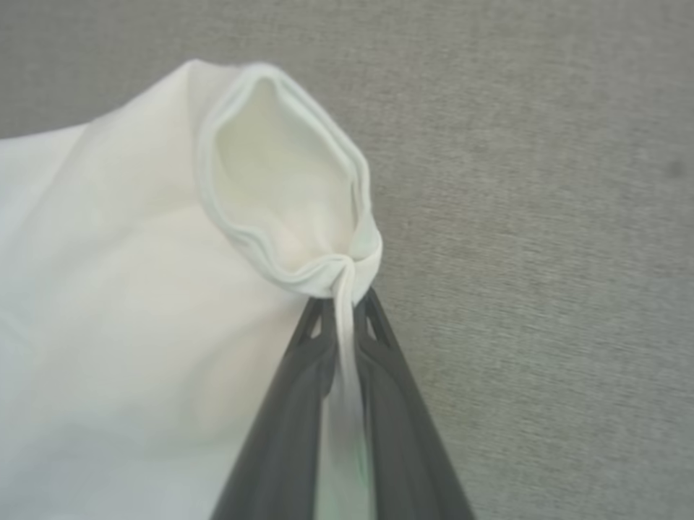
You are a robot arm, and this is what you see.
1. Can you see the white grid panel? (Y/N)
N.
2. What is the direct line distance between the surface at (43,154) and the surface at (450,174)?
They're about 17 cm apart.
